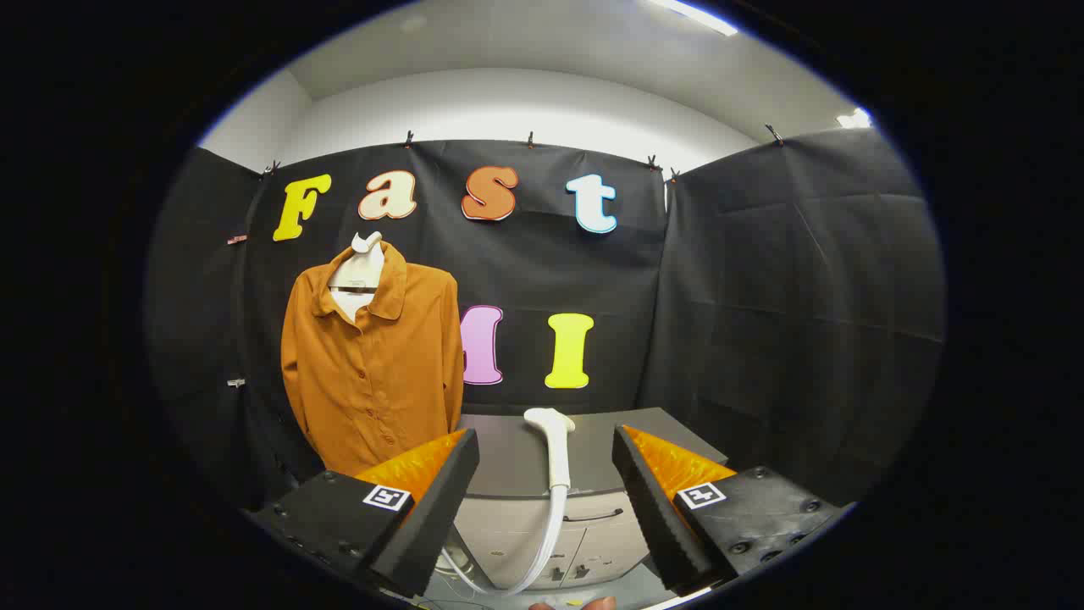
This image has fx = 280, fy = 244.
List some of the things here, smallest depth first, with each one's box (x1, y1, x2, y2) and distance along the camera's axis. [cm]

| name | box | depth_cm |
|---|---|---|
| orange shirt | [281, 241, 464, 474] | 46.3 |
| white clothes hanger | [328, 231, 384, 294] | 47.0 |
| white handheld garment steamer | [441, 408, 575, 596] | 51.6 |
| yellow letter | [358, 170, 417, 220] | 80.1 |
| brown letter S | [462, 166, 518, 221] | 88.5 |
| pink letter | [461, 306, 503, 385] | 92.7 |
| black curtain | [242, 141, 666, 480] | 95.4 |
| yellow letter | [545, 313, 594, 389] | 98.7 |

